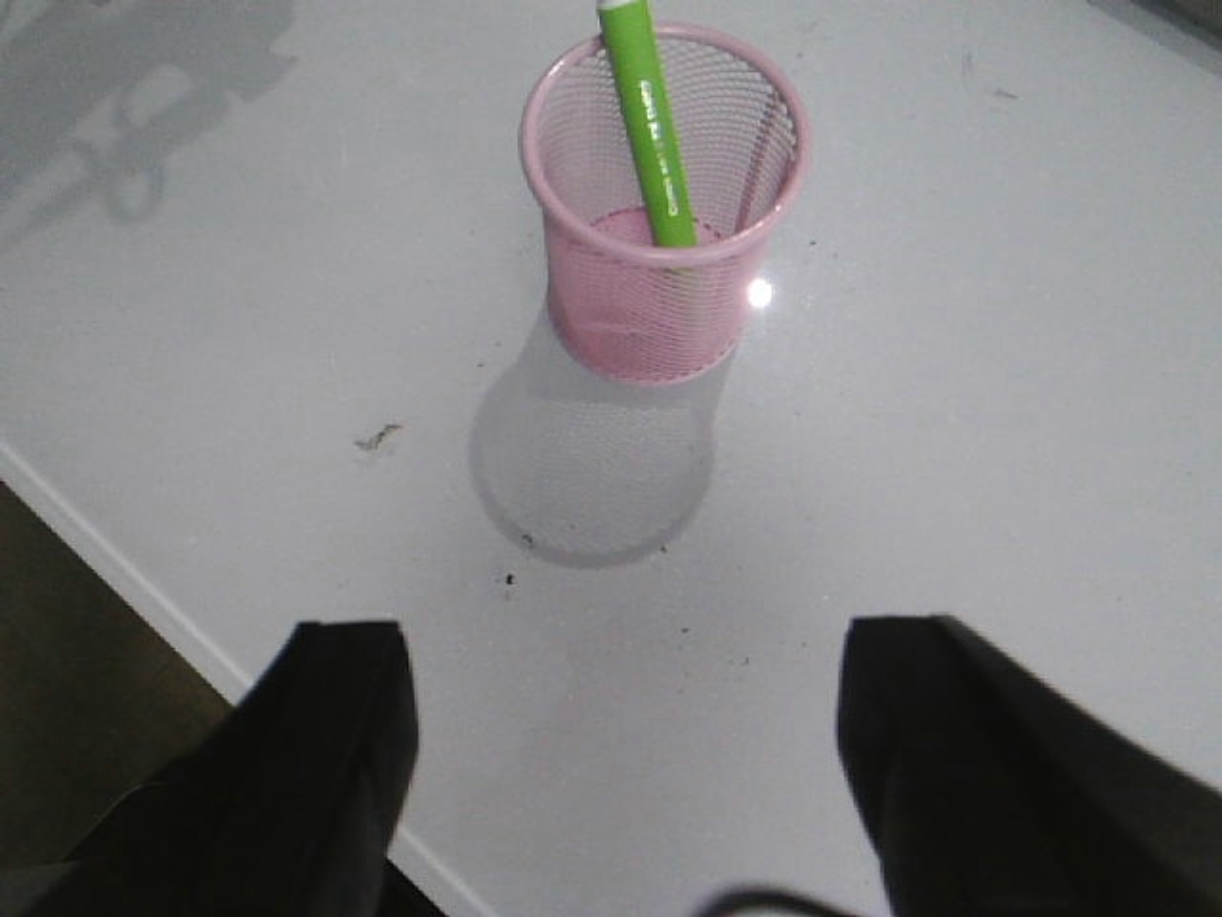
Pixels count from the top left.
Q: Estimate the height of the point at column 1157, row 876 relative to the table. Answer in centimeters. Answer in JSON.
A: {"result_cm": 25.9}
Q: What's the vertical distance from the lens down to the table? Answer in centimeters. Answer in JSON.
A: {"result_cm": 33.4}
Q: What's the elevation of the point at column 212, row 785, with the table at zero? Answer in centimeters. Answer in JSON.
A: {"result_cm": 24.4}
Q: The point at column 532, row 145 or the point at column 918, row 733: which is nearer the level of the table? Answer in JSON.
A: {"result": "point at column 532, row 145"}
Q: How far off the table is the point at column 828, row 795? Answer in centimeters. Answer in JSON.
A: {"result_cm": 0.0}
